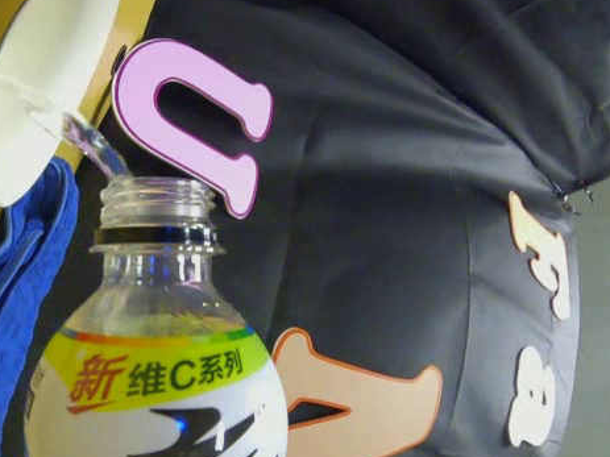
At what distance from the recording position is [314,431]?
23.18 inches

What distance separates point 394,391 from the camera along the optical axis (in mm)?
684

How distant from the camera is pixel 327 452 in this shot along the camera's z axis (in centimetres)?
59.1

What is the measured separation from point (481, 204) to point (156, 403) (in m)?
1.121

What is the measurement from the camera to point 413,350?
2.478 ft

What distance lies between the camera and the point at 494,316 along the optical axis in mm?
937

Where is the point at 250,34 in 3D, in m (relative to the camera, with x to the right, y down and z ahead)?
(-0.074, -0.485, 0.839)

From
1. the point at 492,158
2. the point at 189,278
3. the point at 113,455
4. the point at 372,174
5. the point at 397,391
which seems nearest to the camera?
the point at 113,455

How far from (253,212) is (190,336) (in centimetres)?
62.7

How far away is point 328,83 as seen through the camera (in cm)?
89.8

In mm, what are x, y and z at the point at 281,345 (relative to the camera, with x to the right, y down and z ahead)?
(-32, 197, 609)

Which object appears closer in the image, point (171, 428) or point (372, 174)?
point (171, 428)

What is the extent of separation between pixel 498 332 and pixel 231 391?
40.14 inches

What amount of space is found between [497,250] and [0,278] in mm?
1072

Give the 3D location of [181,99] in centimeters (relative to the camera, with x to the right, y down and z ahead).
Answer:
(-19.2, -26.2, 68.5)

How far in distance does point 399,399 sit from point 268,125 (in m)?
0.599

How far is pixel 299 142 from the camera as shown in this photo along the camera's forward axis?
2.631 feet

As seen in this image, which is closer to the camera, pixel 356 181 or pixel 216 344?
pixel 216 344

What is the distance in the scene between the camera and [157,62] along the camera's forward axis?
616 millimetres

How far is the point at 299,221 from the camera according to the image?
73.1cm

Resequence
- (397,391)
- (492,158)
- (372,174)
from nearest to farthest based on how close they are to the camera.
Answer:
(397,391) → (372,174) → (492,158)

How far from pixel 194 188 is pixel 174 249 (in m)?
0.017
